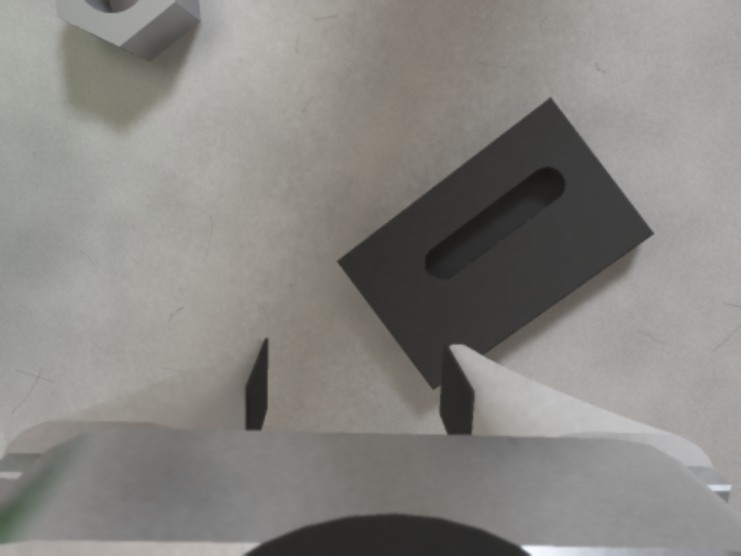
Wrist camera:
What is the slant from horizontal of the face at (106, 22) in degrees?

0

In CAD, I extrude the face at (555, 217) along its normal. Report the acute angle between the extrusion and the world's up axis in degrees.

0

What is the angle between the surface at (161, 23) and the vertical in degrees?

1

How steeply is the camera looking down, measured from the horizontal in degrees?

81

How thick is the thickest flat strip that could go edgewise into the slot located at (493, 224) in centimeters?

1

